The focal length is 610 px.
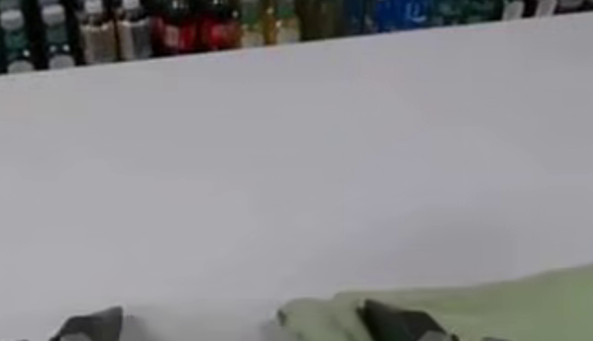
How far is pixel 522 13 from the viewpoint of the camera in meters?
1.329

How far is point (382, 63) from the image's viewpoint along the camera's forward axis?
40.4 centimetres

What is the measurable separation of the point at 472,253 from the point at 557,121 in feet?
0.423

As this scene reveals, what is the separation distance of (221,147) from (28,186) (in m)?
0.100

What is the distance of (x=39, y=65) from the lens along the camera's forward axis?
3.518 ft

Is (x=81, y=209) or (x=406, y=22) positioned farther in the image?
(x=406, y=22)

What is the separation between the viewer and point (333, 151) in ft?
1.060

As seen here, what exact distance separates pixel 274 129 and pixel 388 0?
96.0 cm

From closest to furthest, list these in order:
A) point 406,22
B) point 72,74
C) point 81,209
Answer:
point 81,209 < point 72,74 < point 406,22

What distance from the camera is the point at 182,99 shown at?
356 mm

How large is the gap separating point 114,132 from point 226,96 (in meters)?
0.073

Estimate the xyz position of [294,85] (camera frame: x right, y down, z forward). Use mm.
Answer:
(-2, -52, 377)

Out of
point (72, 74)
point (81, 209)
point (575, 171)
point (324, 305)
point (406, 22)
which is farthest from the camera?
point (406, 22)

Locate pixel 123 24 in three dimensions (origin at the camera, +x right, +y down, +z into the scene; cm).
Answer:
(-31.2, -26.3, 106.1)

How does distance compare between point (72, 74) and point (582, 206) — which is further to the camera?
point (72, 74)

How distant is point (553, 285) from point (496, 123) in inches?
4.70

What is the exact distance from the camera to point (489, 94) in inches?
14.91

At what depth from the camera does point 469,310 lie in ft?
0.797

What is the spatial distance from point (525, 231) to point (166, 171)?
0.551 feet

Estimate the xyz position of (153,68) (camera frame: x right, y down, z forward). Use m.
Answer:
(-0.094, -0.066, 0.386)

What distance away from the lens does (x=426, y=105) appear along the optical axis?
14.33 inches

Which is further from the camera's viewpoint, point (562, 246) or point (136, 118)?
point (136, 118)

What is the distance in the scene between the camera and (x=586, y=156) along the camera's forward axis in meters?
0.332
